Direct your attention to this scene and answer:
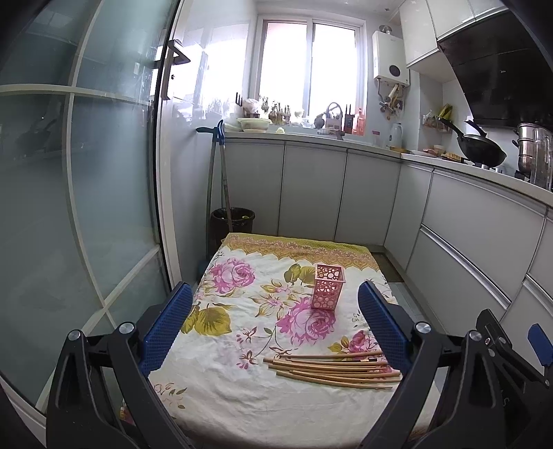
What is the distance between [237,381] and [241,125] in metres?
1.672

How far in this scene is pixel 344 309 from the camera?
0.533 m

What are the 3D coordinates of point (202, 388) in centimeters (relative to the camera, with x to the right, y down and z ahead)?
(-13.4, 29.2, 28.4)

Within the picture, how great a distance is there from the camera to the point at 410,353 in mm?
61

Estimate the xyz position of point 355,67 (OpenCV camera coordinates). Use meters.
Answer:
(0.775, -1.555, 1.559)

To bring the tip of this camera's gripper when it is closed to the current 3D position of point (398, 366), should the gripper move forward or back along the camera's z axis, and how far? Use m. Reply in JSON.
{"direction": "back", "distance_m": 0.067}

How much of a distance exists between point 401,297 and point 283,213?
92.5 cm

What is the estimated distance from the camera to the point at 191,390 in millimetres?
273

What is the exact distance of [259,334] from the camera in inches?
17.31

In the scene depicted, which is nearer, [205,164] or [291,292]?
[291,292]

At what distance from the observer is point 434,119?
1.194 metres

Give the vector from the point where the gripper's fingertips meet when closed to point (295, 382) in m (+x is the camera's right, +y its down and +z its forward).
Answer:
(0.036, 0.262, 0.193)

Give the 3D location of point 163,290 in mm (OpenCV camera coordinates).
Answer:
(-332, 190, 547)

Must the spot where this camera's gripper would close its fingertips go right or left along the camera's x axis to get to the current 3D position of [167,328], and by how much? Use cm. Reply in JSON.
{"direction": "left", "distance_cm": 5.0}

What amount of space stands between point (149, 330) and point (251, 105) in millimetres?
1926

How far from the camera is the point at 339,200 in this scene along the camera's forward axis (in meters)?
1.378

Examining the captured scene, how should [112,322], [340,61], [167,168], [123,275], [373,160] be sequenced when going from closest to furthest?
1. [112,322]
2. [123,275]
3. [167,168]
4. [373,160]
5. [340,61]

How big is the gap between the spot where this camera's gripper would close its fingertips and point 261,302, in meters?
0.452

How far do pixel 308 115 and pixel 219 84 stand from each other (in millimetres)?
988

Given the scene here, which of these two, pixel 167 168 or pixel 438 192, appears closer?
pixel 167 168

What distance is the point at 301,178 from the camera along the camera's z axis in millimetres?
1341

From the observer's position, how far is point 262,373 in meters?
0.339

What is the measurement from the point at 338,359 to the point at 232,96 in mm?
1605

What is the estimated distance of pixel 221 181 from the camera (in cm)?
136.9

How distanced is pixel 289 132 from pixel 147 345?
1.903 m

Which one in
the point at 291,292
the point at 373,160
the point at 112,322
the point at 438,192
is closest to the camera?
the point at 112,322

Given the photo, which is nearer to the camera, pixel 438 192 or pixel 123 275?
pixel 123 275
